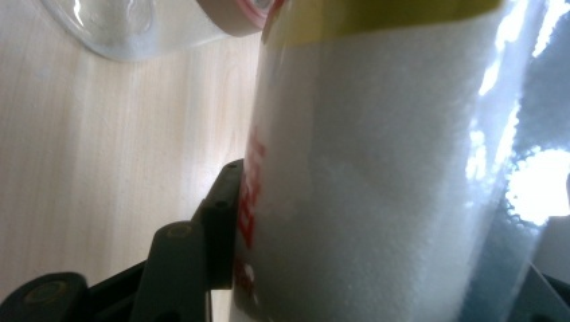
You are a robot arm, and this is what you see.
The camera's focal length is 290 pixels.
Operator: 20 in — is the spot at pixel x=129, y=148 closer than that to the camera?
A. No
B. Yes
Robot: B
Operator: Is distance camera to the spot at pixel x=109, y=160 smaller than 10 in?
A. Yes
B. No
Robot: A
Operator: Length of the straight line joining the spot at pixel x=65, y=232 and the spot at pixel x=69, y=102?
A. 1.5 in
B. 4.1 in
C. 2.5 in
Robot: C
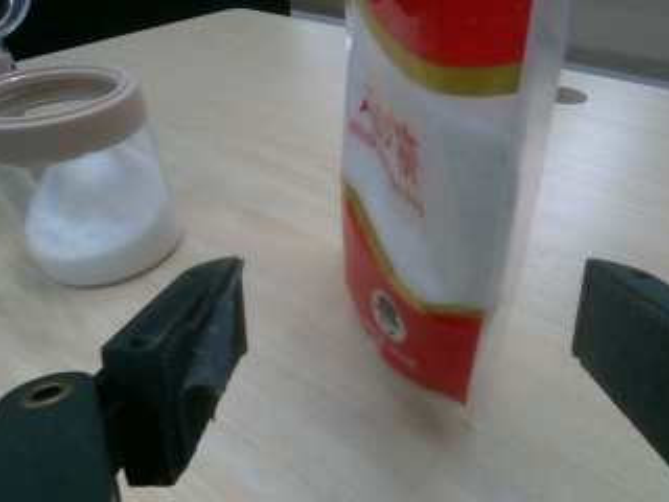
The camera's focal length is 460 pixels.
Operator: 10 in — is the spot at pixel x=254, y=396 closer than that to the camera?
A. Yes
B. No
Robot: A
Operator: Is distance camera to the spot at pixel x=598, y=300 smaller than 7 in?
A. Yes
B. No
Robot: A
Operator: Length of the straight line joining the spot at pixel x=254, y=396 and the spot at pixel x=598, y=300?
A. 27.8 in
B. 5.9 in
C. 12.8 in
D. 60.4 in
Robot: B
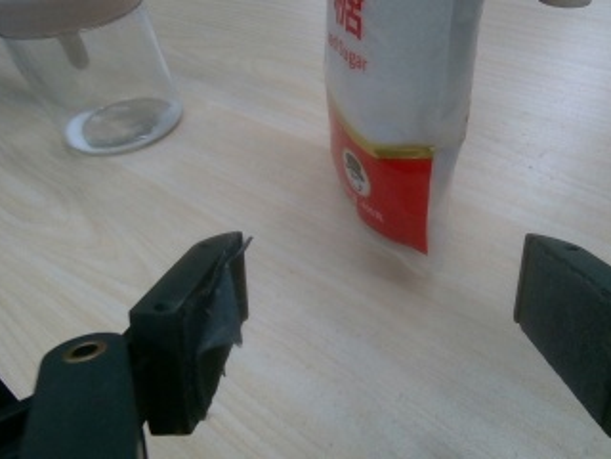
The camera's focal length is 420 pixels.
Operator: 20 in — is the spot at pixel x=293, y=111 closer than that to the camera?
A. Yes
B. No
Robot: A
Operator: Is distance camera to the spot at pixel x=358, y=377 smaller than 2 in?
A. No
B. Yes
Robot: A
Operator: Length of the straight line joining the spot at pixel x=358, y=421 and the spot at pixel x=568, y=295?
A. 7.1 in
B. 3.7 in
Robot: B
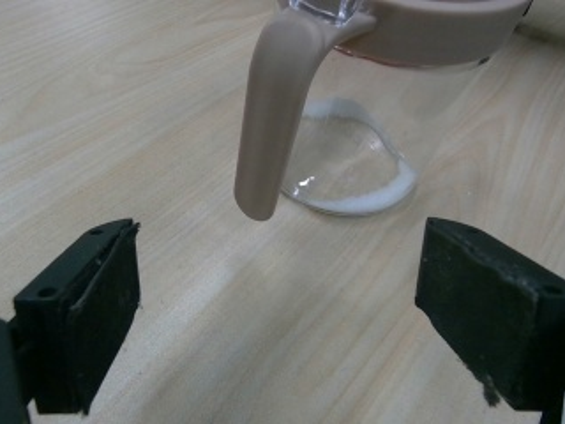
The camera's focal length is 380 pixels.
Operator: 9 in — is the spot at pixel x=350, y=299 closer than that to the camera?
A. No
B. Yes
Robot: B
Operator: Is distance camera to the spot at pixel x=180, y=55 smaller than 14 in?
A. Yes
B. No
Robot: A
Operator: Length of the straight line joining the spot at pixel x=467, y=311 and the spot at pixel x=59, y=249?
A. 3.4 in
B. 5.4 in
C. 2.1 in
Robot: B
